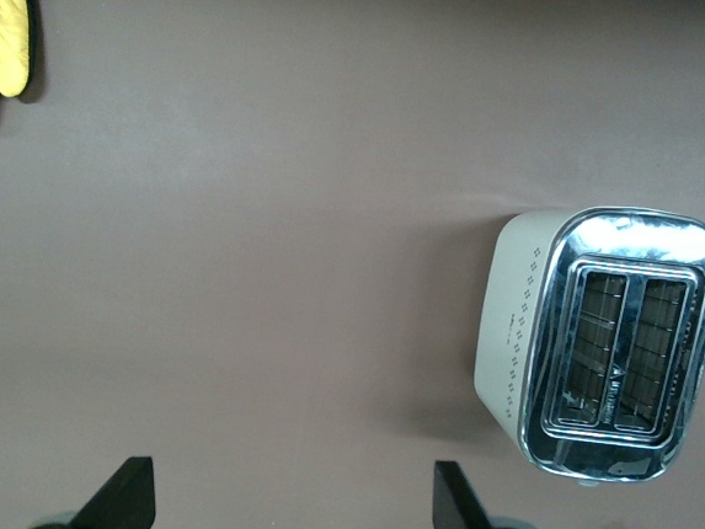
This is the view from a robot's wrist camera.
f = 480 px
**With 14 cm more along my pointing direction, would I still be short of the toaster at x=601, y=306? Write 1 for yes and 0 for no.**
1

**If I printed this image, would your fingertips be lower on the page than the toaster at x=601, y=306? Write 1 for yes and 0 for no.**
1.

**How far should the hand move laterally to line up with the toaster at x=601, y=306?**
About 26.6 cm right.

